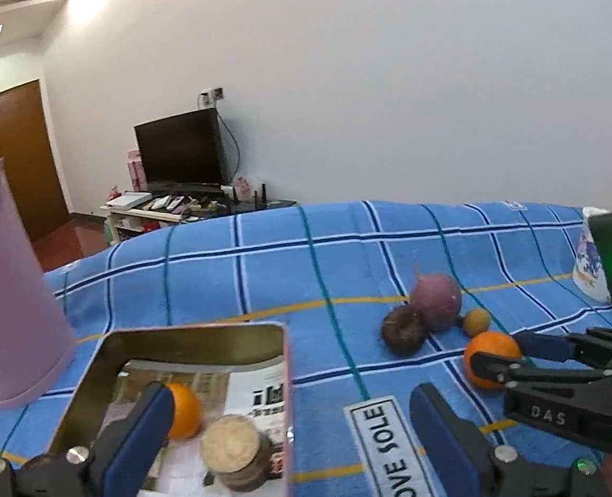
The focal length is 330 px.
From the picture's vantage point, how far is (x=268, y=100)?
150.4cm

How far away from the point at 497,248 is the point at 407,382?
0.236m

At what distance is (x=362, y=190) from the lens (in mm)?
1468

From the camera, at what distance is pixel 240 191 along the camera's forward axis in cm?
162.0

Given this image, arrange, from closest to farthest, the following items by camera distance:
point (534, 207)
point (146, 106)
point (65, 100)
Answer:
point (534, 207), point (146, 106), point (65, 100)

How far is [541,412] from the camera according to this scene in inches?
4.22

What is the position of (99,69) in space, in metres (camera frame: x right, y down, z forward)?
(-1.710, -1.640, 2.054)

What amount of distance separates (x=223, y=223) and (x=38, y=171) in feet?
13.875

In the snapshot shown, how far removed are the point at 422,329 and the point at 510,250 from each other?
8.22 inches

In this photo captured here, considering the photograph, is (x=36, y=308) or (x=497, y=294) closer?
(x=36, y=308)

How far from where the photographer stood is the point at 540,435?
154 millimetres

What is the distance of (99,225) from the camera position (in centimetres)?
313.5

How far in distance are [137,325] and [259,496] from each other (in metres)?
0.223

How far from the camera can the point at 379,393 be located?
209mm

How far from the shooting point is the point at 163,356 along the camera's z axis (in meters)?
0.236

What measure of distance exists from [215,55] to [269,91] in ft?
1.414

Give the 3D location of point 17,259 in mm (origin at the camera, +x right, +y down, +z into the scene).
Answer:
(-256, -4, 203)

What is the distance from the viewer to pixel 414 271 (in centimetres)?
33.4

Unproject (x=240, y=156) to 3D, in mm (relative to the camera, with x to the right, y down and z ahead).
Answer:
(-360, -523, 1738)

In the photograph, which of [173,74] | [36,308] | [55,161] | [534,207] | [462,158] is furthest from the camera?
[55,161]

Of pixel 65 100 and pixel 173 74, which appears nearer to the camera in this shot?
pixel 173 74

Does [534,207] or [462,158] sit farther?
[462,158]

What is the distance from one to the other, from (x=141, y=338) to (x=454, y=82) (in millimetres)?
1314
